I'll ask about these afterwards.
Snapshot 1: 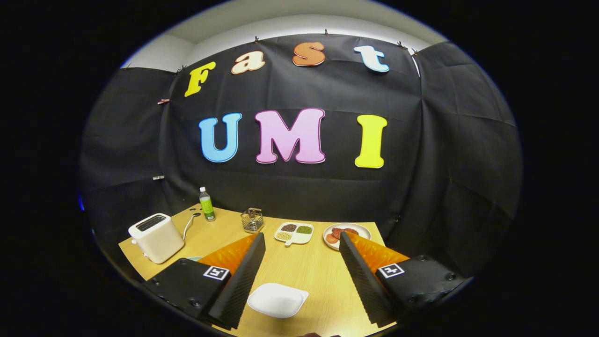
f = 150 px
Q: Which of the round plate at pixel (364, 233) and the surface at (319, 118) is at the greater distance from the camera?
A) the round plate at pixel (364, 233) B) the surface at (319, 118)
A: B
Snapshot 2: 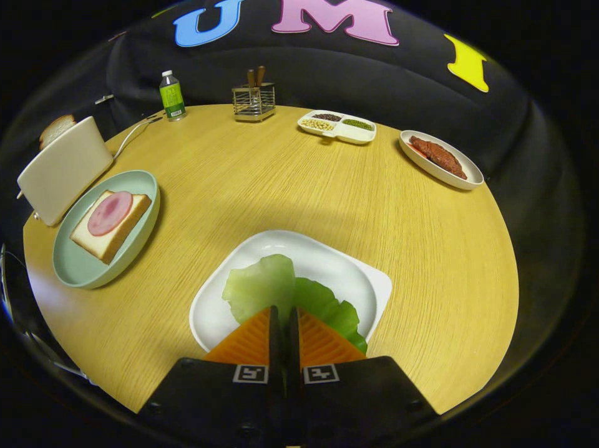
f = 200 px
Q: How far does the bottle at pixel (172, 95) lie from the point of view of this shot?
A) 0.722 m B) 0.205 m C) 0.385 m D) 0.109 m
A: C
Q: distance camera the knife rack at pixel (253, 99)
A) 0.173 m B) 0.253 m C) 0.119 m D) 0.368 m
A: D
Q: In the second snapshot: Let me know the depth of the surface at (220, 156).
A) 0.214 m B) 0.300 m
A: B
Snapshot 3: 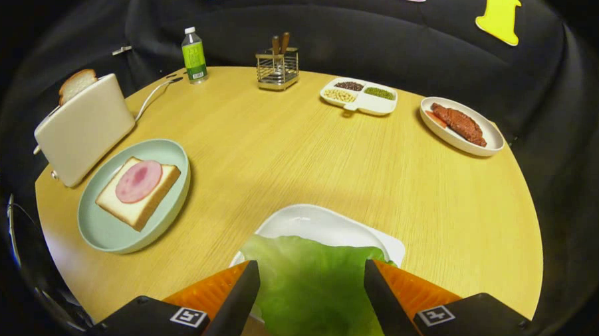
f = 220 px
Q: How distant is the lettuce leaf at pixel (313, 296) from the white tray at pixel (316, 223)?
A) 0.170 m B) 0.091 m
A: B
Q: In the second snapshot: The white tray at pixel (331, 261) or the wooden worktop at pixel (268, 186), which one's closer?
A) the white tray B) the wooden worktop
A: A
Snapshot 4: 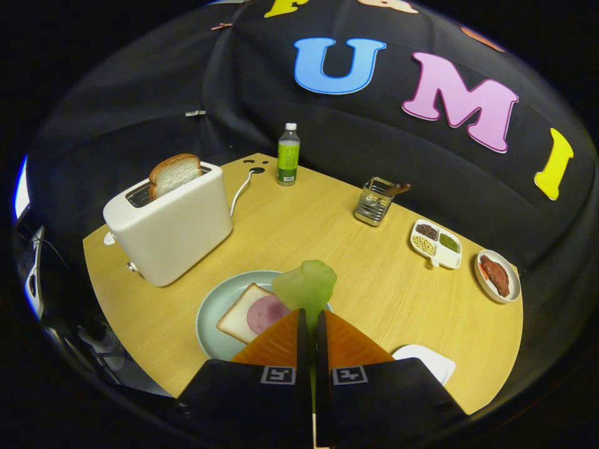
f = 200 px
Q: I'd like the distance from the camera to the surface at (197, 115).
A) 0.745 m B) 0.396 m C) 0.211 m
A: A
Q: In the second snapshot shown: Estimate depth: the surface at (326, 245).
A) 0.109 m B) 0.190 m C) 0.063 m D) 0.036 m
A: B
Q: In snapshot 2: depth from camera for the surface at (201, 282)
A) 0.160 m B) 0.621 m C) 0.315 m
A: A
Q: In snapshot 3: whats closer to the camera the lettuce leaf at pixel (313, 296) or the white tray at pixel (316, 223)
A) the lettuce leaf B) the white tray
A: A
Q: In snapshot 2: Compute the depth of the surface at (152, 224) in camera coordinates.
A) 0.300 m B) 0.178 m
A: B
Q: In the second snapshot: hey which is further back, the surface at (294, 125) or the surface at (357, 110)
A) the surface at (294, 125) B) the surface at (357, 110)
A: B
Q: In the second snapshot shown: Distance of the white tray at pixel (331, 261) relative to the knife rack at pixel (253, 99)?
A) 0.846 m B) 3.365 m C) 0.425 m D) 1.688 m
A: C
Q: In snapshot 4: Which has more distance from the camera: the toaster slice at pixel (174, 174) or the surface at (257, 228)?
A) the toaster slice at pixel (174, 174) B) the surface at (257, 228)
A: B
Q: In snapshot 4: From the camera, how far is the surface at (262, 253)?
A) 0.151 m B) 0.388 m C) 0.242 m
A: B
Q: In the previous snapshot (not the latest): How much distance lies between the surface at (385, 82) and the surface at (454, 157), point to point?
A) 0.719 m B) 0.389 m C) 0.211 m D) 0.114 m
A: B
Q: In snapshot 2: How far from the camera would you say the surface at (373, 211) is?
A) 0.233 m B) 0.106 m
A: A
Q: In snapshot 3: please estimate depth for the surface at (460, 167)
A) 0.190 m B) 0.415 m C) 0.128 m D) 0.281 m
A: D
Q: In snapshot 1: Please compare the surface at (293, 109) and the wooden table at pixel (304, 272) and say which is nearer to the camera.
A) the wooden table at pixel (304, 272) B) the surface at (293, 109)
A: A
